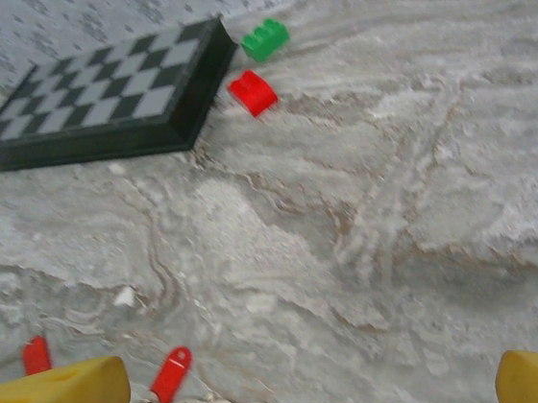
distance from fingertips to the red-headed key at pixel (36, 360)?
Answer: ~329 millimeters
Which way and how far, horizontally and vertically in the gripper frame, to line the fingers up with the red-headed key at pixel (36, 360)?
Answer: left 231 millimeters, down 162 millimeters
